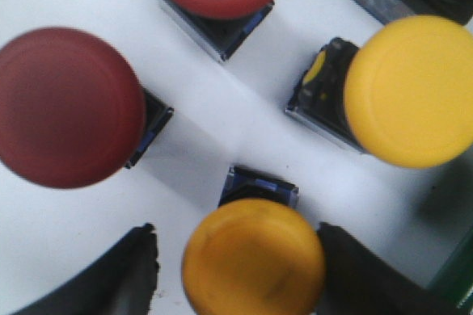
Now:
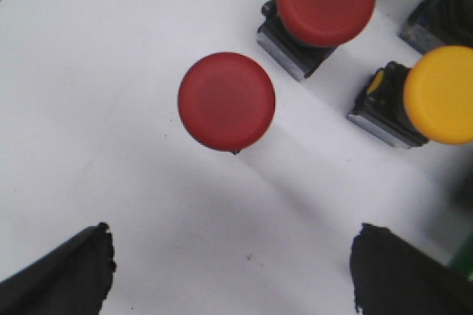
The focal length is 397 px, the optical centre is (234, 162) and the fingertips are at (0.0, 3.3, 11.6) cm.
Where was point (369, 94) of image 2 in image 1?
[305, 85]
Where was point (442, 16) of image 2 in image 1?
out of view
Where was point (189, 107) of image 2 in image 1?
out of view
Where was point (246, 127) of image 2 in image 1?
[95, 150]
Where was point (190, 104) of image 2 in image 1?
out of view
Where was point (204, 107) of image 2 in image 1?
[18, 125]
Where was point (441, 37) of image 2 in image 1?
[408, 1]
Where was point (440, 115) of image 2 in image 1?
[397, 128]
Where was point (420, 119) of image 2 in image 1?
[368, 132]
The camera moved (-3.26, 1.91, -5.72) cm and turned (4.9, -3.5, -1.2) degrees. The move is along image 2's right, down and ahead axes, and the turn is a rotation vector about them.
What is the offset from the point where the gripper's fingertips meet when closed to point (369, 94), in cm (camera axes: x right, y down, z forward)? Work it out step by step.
Match in image 1: (305, 85)
Lens distortion: small
Corrected for the turn = (305, 85) rotated by (-4.9, 3.5, 1.2) degrees = (331, 121)
Disparity in x = 331 - 369 = -38 px
Pixels from centre = 331 - 234 = 97 px
Depth = (focal length · move right - pixels from centre · move ahead) / disparity = (397 · (-3.26) - 97 · (-5.72)) / (-38) = (-1294.22 - (-554.84)) / (-38) = -739.38 / (-38) = 19.5 cm
Right of the camera = (x - centre x) · depth / focal length = (369 - 234) · 19.5 / 397 = 6.6 cm
Down from the camera = (y - centre y) · depth / focal length = (94 - 162) · 19.5 / 397 = -3.3 cm
From the fingertips = (right, down, depth) - fingertips = (6.6, -3.3, 19.5) - (0.0, 3.3, 11.6) = (6.6, -6.6, 7.9) cm
Between the fingers? no
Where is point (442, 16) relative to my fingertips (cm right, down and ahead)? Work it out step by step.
Match in image 1: out of view, so can't triangulate
Estimated depth ≈ 19.7 cm
Right of the camera = (x - centre x) · depth / focal length = (442 - 234) · 19.7 / 397 = 10.3 cm
Down from the camera = (y - centre y) · depth / focal length = (16 - 162) · 19.7 / 397 = -7.2 cm
From the fingertips = (right, down, depth) - fingertips = (10.3, -7.2, 19.7) - (0.0, 3.3, 11.6) = (10.3, -10.5, 8.1) cm
Between the fingers? no
